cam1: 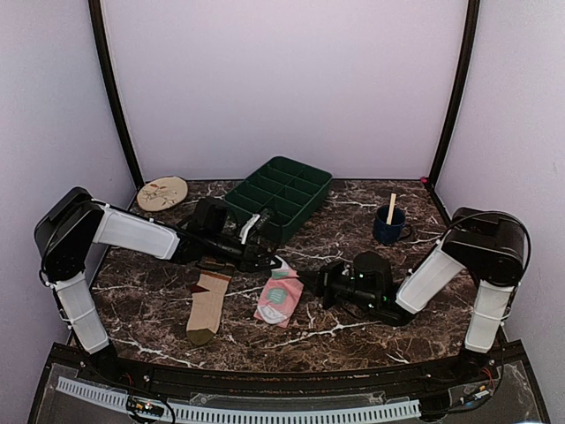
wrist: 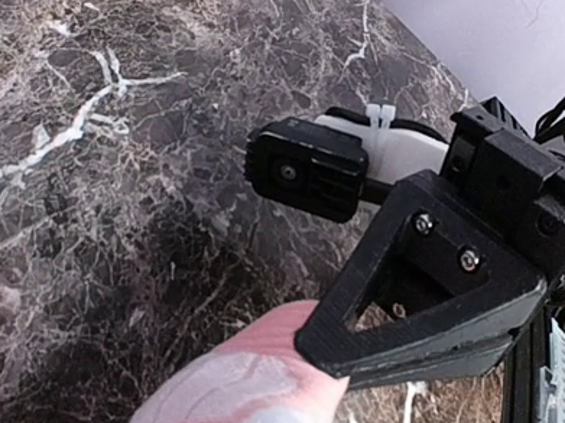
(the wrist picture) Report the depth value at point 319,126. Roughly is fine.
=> about 0.21 m
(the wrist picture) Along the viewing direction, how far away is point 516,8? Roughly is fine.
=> about 0.57 m
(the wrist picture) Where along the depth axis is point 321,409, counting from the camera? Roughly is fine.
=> about 0.11 m
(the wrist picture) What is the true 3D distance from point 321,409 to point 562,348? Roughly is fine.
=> about 0.42 m
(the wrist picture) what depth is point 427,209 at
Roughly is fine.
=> about 0.17 m
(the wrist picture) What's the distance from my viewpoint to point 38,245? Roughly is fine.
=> about 0.18 m
